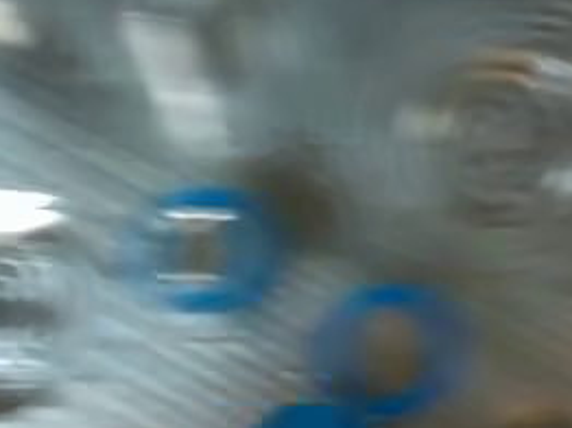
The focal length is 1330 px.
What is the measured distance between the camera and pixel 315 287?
0.229 metres

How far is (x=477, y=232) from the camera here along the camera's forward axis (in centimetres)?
23.0

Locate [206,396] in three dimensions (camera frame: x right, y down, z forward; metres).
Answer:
(-0.014, 0.031, 0.226)

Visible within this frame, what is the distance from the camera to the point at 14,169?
236 mm

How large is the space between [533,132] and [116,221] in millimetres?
75

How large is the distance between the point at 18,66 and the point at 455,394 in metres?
0.097

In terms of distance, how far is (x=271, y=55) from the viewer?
239 millimetres

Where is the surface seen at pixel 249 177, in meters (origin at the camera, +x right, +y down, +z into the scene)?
(-0.006, -0.006, 0.234)

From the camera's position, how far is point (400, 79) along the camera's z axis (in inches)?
9.31

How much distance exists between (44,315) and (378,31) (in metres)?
0.078

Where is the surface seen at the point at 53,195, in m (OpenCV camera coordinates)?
(-0.041, -0.003, 0.235)

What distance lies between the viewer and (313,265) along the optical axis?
0.756 feet

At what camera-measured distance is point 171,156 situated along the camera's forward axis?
0.235 m

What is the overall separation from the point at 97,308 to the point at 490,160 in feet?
0.241

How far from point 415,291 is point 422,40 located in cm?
4.5

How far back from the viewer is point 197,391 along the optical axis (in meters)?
0.226

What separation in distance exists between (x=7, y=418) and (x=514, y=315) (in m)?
0.088

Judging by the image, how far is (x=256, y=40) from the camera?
0.239m
